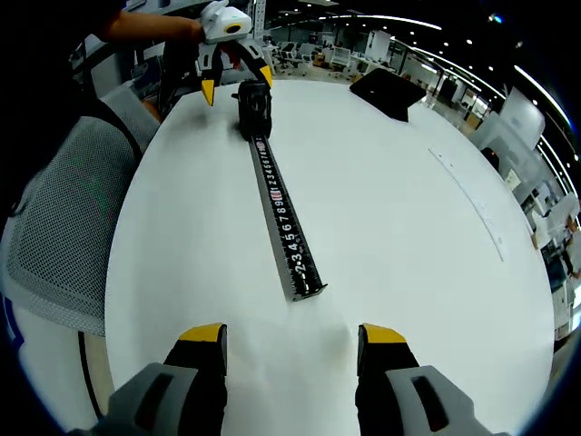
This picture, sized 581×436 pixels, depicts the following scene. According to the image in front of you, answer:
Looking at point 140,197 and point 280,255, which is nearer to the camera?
point 280,255

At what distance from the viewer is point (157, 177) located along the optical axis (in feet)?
0.685

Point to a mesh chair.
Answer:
(68,228)

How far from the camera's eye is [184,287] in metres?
0.144

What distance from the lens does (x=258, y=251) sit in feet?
0.552

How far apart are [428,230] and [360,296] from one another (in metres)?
0.131

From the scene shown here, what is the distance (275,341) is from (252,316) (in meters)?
0.026

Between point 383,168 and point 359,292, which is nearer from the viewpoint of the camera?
point 359,292

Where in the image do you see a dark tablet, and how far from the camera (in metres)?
[388, 91], 0.395 metres

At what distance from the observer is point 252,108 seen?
0.741 feet

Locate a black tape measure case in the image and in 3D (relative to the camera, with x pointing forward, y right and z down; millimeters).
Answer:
[252, 101], at (219, -55, -181)

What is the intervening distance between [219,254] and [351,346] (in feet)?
0.454

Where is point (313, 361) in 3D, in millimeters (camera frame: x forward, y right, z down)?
(124, 16, 100)

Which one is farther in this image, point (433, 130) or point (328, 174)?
point (433, 130)

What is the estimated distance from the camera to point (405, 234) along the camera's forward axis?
191 millimetres

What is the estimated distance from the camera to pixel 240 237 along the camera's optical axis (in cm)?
17.4

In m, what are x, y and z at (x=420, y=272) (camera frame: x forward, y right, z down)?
(0.168, 0.136, 0.043)

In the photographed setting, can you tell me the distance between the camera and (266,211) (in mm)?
190

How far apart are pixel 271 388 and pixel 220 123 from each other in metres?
0.371

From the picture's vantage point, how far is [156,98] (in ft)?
2.470
